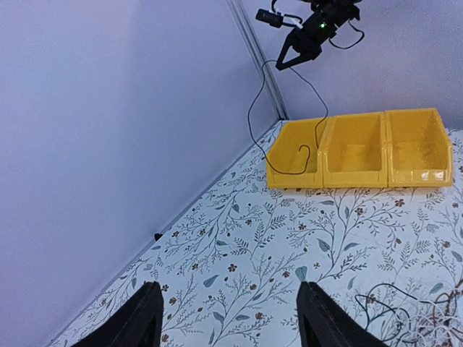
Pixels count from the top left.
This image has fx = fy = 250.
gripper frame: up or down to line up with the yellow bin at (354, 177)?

Down.

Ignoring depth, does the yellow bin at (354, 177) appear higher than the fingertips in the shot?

Yes.

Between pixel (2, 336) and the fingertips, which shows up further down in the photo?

Pixel (2, 336).

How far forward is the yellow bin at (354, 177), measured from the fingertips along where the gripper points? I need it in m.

0.292 meters.

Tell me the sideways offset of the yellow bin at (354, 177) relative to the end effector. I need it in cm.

Right by 22.0 centimeters.

